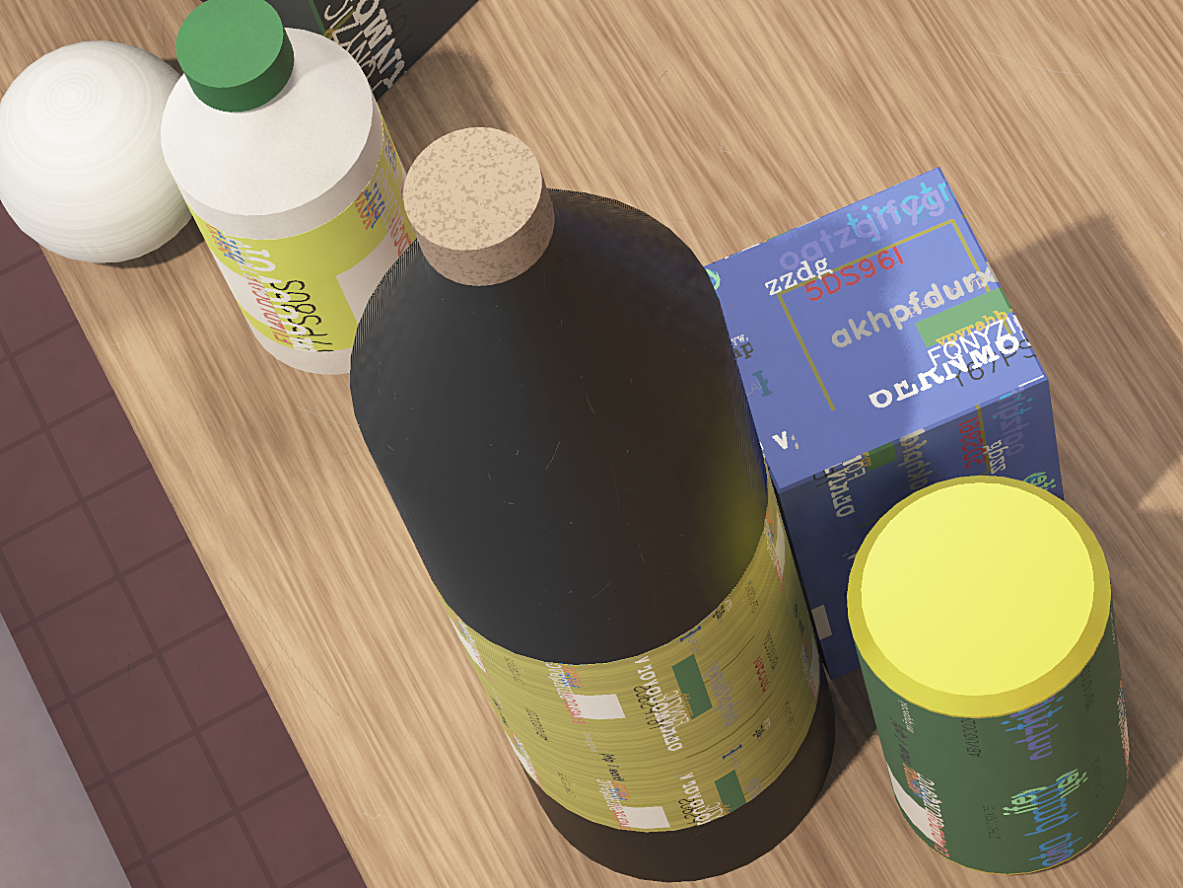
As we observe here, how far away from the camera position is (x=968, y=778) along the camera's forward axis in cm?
101.9

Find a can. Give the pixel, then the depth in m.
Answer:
(993, 672), 0.980 m

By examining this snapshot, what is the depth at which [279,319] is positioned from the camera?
3.806ft

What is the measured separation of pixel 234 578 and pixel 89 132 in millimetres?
137

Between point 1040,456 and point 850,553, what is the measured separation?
5.6 cm

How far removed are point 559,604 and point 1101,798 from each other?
0.203 meters

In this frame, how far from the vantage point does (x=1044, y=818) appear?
41.20 inches

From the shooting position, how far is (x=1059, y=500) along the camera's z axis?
1.001 m

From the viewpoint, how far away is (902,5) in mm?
1213

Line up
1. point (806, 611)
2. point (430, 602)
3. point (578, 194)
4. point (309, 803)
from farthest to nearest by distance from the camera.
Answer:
point (309, 803)
point (430, 602)
point (806, 611)
point (578, 194)

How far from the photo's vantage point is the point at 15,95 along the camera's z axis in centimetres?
117.9

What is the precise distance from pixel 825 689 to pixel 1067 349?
134 millimetres

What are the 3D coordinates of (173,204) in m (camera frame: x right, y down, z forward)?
(-0.124, -0.071, 1.180)

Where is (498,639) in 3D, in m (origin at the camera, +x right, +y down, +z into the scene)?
(-0.023, 0.047, 0.964)

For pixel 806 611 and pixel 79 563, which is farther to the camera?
pixel 79 563

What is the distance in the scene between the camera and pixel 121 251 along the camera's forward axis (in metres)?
1.185

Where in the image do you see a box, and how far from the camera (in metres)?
(878, 377), 1.018 metres

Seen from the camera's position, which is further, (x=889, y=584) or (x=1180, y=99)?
(x=1180, y=99)

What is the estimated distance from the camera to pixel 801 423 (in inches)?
39.99
